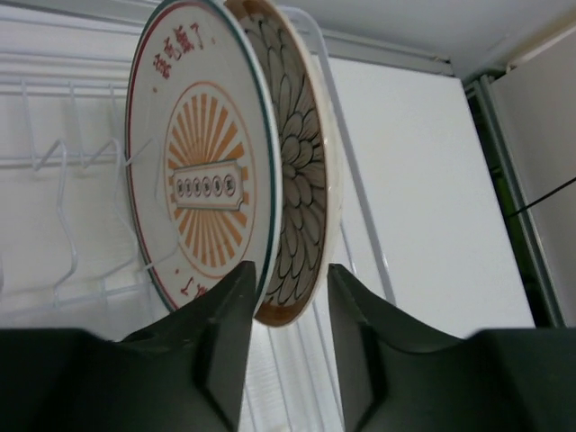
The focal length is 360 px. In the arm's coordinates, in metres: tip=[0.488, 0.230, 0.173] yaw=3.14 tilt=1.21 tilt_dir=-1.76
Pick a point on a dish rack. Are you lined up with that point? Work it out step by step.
Dish rack: pixel (73, 270)
Where the gripper would land if lowered straight down: (281, 274)
Offset right in the picture ≈ -0.098 m
Offset up in the picture ≈ 0.022 m
Picture right, in the arm's axes = (cos(yaw), sin(yaw)) = (cos(3.14), sin(3.14)) = (-1.000, 0.002)
Picture up, in the arm's axes = (-sin(yaw), cos(yaw)) = (-0.002, -1.000)
Move = offset right · picture right + offset up · picture up = -0.098 · (-1.000, 0.002) + 0.022 · (-0.002, -1.000) = (0.098, -0.022) m
New position = tip + move = (0.488, 0.230) + (0.098, -0.022) = (0.586, 0.208) m
Length of the move = √(0.098² + (-0.022)²) = 0.100 m
Lined up (within 0.02 m)? 0.100 ≥ 0.02, so no
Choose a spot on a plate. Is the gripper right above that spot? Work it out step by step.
Plate: pixel (204, 175)
Where the gripper would land if lowered straight down: (281, 274)
Offset right in the picture ≈ -0.026 m
Offset up in the picture ≈ 0.067 m
Picture right, in the arm's axes = (cos(yaw), sin(yaw)) = (cos(3.14), sin(3.14)) = (-1.000, 0.002)
Picture up, in the arm's axes = (-sin(yaw), cos(yaw)) = (-0.002, -1.000)
Move = offset right · picture right + offset up · picture up = -0.026 · (-1.000, 0.002) + 0.067 · (-0.002, -1.000) = (0.026, -0.067) m
New position = tip + move = (0.488, 0.230) + (0.026, -0.067) = (0.514, 0.163) m
Length of the move = √(0.026² + (-0.067)²) = 0.072 m
Lined up (within 0.02 m)? 0.072 ≥ 0.02, so no
